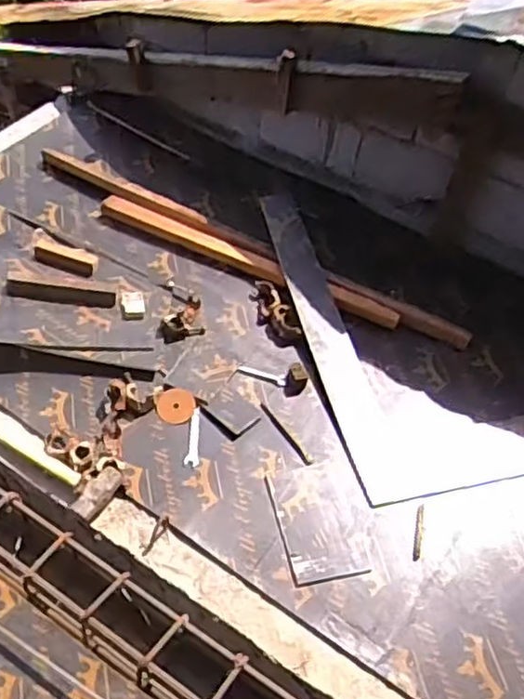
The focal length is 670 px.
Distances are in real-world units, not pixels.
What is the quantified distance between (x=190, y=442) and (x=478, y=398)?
80.7cm

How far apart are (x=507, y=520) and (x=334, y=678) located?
0.607 meters

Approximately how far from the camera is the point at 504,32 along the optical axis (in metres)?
1.888

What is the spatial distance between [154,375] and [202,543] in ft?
1.702

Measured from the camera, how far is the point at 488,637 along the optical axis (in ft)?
4.851

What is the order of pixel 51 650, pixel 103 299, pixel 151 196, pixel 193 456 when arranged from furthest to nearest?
pixel 151 196 → pixel 103 299 → pixel 193 456 → pixel 51 650

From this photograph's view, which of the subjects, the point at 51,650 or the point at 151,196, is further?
the point at 151,196

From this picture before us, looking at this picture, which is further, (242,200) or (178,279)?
(242,200)

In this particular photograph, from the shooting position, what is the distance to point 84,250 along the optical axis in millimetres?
2165

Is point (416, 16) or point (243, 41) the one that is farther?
point (243, 41)

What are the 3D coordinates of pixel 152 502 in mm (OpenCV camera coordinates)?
(-268, 375, 1606)

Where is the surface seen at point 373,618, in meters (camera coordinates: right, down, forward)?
(0.253, 0.604, 1.479)

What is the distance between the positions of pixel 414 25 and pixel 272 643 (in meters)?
1.697

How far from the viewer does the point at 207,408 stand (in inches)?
70.91

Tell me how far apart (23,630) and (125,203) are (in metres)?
1.465

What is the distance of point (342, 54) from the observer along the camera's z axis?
2.236 metres

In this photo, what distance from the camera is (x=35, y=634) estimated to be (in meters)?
1.348

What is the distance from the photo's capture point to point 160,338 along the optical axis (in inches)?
76.58

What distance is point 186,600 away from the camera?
57.86 inches

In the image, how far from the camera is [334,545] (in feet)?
5.196

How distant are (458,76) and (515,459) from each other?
106.8 cm

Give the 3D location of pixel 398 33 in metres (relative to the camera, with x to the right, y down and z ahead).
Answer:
(0.376, -0.883, 2.102)

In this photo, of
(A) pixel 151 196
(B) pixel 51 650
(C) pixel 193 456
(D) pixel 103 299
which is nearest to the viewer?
(B) pixel 51 650
